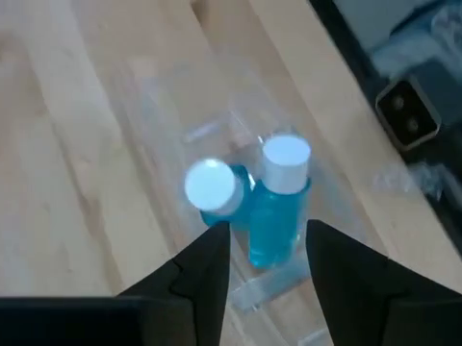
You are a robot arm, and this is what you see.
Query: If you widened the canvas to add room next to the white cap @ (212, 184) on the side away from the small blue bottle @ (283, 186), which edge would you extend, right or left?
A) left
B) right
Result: A
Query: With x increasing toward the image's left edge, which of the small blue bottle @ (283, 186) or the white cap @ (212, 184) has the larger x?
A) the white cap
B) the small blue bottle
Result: A
